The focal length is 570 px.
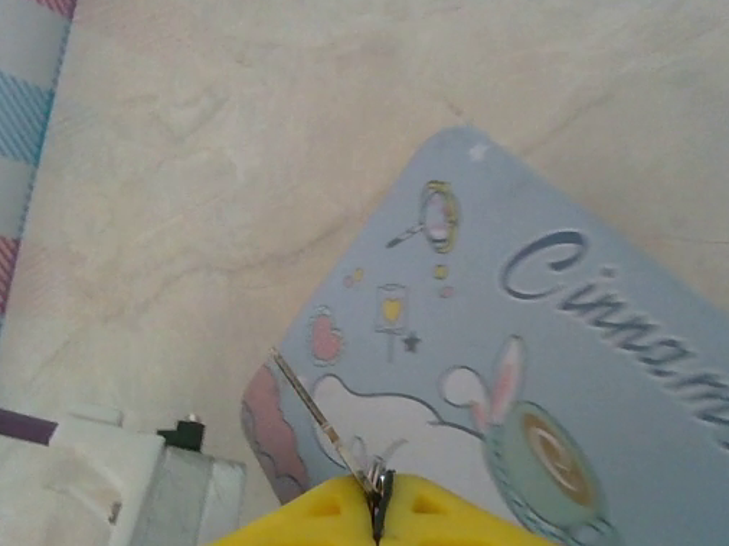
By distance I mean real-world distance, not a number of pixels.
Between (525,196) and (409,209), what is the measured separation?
0.121 ft

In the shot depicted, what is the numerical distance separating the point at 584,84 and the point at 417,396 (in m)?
0.15

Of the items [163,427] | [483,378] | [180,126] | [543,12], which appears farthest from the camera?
[180,126]

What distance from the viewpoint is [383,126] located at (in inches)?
11.37

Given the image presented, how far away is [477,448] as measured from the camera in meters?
0.14

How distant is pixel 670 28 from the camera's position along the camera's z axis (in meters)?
0.21

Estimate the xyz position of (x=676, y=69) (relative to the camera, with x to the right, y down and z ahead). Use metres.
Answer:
(0.111, -0.072, 0.202)

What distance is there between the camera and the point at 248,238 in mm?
344

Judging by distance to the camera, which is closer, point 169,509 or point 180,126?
point 169,509

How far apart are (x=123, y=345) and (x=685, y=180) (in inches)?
14.85

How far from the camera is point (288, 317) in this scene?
0.31 m

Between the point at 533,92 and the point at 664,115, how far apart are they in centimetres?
5.4

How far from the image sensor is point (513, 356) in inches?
5.52

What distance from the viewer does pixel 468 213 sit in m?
0.16

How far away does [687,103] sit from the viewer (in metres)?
0.20

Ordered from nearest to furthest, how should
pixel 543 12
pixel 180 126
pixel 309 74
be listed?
pixel 543 12 < pixel 309 74 < pixel 180 126

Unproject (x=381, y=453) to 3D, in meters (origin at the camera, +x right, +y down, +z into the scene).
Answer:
(0.005, 0.052, 0.160)

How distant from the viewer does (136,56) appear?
0.49 m

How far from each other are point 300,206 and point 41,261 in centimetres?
36.5

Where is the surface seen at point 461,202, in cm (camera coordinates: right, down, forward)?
(2.7, -2.0, 15.9)

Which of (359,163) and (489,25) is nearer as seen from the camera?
(489,25)

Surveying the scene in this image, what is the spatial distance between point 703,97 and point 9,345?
2.039 feet

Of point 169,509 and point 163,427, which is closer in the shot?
point 169,509
